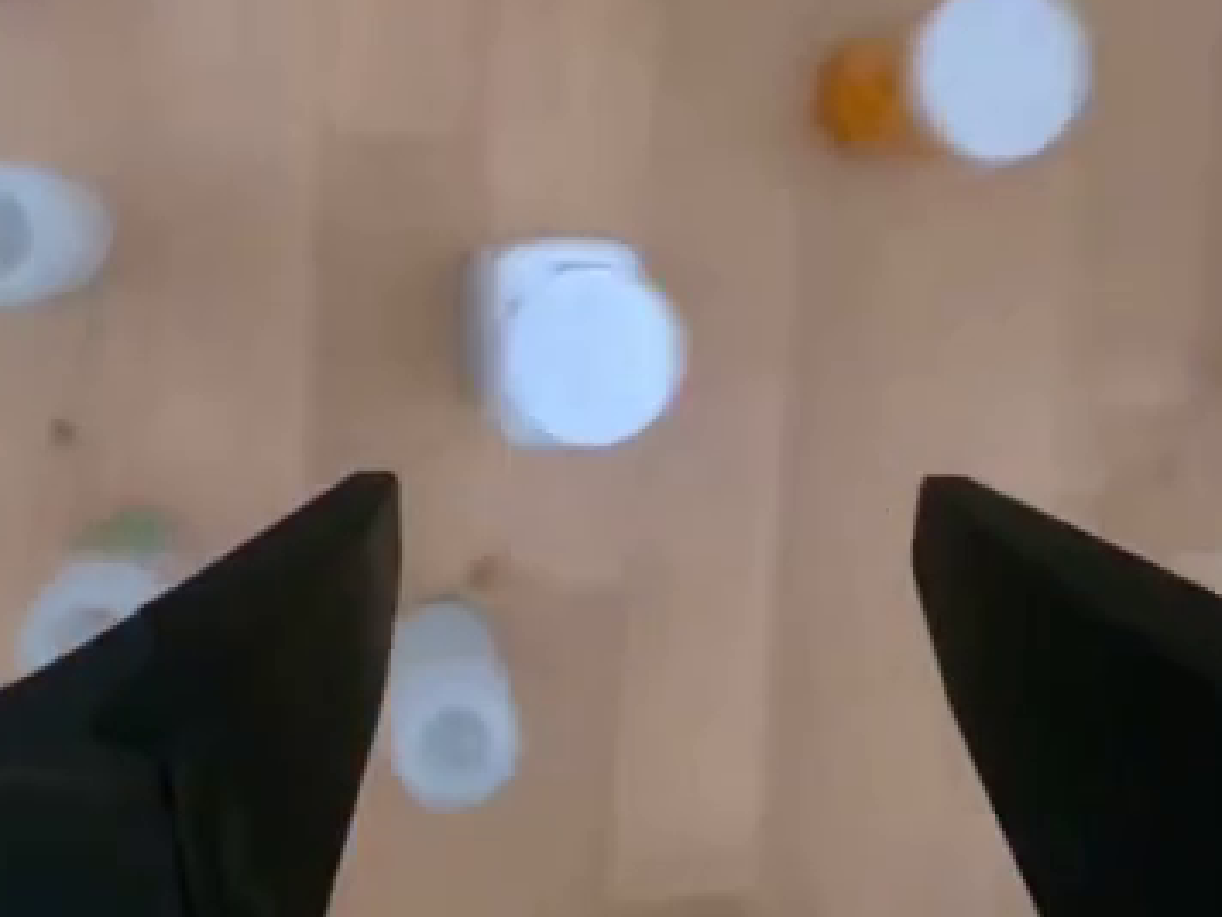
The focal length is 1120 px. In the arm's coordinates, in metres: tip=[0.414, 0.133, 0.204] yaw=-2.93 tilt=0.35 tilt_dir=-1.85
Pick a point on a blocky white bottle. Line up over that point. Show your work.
Blocky white bottle: at (574, 348)
Where the gripper would land: (501, 390)
Gap right in the image ≈ 0.015 m
Gap up in the image ≈ 0.009 m
Image right, in the arm's axes = (cos(yaw), sin(yaw)) = (cos(-2.93), sin(-2.93)) = (-0.978, -0.210)
Image up, in the arm's axes = (-sin(yaw), cos(yaw)) = (0.210, -0.978)
Move = gap right × image right + gap up × image up = 0.015 × (-0.978, -0.210) + 0.009 × (0.210, -0.978) = (-0.013, -0.012) m
Target = tip + move = (0.414, 0.133) + (-0.013, -0.012) = (0.401, 0.121) m
Distance to move = √((-0.013)² + (-0.012)²) = 0.018 m
Lined up already (within 0.02 m)? 0.018 < 0.02, so yes
